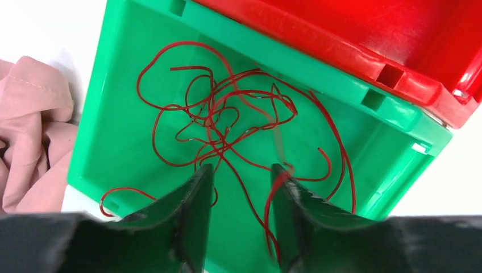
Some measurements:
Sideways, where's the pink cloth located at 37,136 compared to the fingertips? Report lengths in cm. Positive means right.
-16.7
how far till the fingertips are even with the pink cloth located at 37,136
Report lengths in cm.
4.7
